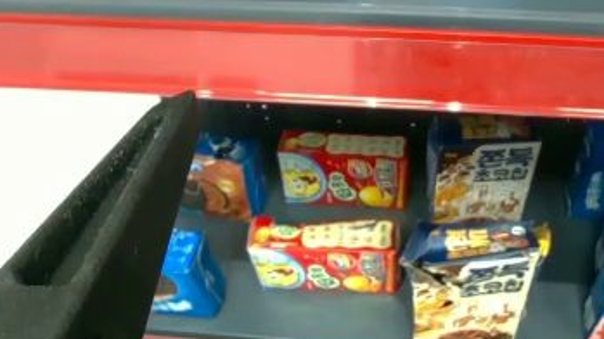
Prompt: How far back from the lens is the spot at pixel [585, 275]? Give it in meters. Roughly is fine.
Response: I'd say 0.59 m.

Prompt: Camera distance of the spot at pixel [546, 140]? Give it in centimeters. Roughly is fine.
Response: 68 cm, roughly.

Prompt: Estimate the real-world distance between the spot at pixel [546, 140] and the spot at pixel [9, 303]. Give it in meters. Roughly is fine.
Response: Straight line: 0.70 m.

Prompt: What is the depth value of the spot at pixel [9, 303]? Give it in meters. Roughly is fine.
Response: The depth is 0.08 m.

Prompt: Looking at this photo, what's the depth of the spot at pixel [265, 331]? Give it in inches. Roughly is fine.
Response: Somewhere near 24 in.

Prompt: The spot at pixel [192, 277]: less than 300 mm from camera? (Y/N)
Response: N.

